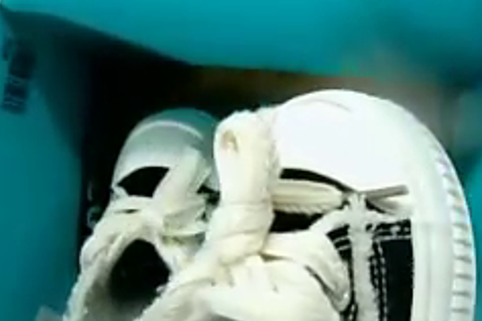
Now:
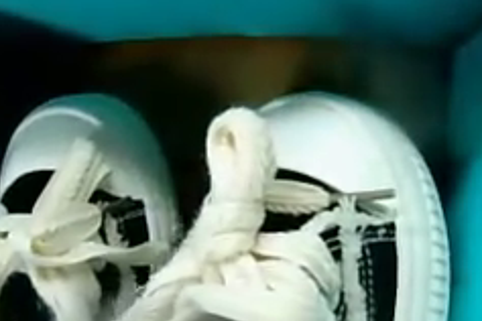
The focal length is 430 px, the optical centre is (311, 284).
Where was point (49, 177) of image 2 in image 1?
[165, 173]
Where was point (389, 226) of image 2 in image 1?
[403, 224]
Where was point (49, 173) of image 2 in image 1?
[165, 169]
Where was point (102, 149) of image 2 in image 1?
[205, 156]
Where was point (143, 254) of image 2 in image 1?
hidden
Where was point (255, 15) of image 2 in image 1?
[314, 61]
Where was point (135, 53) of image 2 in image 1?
[219, 77]
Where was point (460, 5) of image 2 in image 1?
[463, 68]
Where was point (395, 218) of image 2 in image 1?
moved
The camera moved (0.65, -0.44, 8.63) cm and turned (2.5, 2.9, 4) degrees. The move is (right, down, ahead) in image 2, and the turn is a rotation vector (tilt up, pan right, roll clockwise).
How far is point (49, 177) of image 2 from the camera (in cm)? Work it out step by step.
Match in image 1: (165, 173)
Lens distortion: too large to triangulate
Depth ~ 15.7 cm
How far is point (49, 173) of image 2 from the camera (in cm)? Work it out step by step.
Match in image 1: (165, 169)
Lens distortion: too large to triangulate
Depth ~ 15.7 cm
